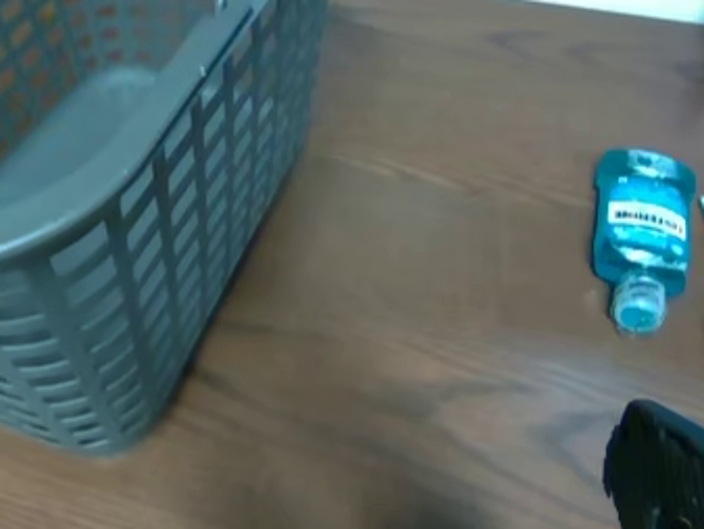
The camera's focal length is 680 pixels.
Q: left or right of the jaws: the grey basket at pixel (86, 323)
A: My answer: left.
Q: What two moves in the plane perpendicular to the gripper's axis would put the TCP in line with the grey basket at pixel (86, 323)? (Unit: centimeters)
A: It's 7.9 centimeters to the left and 9.6 centimeters down in the gripper's frame.
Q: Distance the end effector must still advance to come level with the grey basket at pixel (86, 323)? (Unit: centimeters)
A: 15.6 centimeters ahead.
